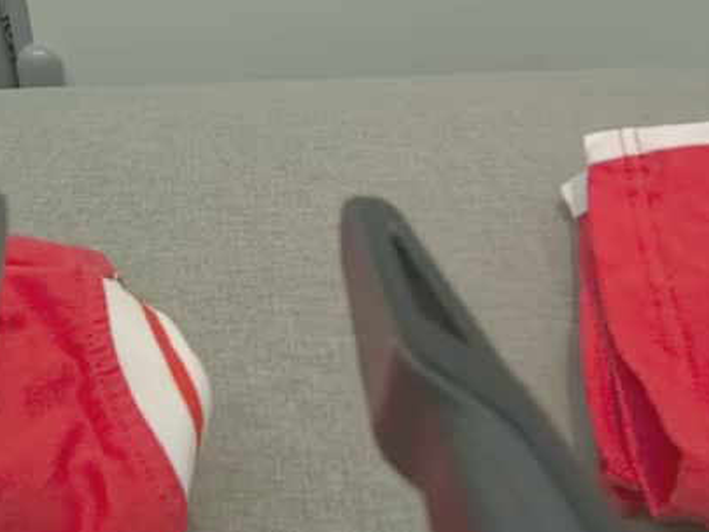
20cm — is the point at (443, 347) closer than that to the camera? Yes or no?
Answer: Yes.
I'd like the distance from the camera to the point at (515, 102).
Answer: 40.4cm, roughly.
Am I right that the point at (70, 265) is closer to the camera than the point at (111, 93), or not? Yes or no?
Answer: Yes.
